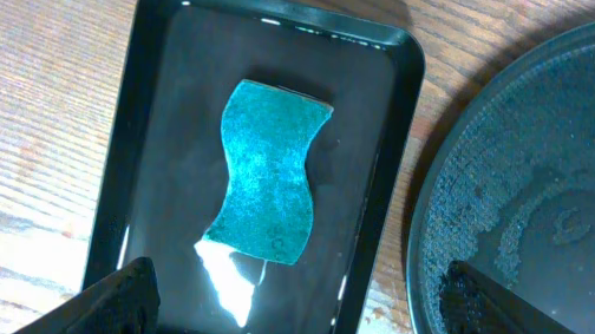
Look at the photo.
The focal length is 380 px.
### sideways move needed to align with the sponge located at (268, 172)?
left 0.021m

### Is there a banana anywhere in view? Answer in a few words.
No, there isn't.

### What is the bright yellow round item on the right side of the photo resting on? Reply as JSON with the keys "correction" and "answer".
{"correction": "The round item on the right is black, not bright yellow.", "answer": "a wood-grain surface"}

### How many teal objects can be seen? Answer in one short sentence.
There is one teal object.

